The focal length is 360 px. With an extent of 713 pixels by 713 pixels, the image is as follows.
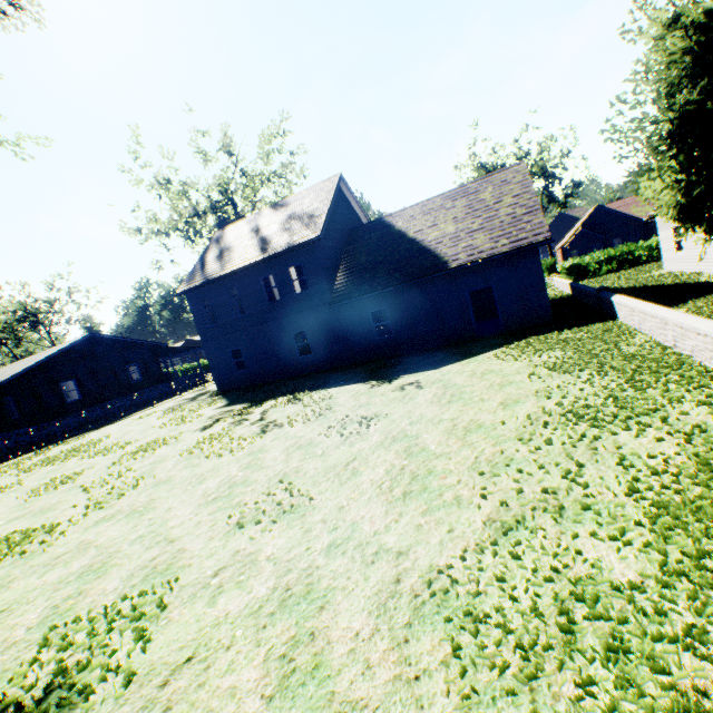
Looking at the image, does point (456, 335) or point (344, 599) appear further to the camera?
point (456, 335)

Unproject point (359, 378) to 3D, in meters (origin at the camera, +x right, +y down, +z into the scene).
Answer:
(0.12, 0.92, 15.09)

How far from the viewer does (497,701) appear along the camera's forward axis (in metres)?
2.42

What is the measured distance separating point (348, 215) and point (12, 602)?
22783 millimetres

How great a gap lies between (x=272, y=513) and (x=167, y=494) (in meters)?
3.72

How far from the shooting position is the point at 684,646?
240 centimetres

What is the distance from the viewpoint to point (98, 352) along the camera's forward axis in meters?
29.0

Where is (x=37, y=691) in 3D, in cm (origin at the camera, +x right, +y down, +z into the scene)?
(-321, 337, 358)

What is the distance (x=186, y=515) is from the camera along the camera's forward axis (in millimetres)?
6633

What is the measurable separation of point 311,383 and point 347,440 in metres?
9.14

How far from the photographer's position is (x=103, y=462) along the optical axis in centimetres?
1283

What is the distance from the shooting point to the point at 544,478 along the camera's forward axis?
4.71m

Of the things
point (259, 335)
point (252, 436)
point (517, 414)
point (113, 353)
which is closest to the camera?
point (517, 414)

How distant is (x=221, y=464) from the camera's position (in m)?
9.01

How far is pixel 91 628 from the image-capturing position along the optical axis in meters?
4.23

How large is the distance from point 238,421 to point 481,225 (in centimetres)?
1398

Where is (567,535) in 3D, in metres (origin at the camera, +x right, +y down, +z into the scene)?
(2.17, 1.83, 3.66)

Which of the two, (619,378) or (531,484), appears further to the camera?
(619,378)

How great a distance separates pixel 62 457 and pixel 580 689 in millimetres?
20405

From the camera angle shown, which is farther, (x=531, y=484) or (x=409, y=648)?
(x=531, y=484)

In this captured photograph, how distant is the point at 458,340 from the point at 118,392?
2804 cm

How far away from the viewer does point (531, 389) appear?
318 inches

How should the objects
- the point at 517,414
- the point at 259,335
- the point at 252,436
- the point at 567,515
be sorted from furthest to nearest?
the point at 259,335, the point at 252,436, the point at 517,414, the point at 567,515
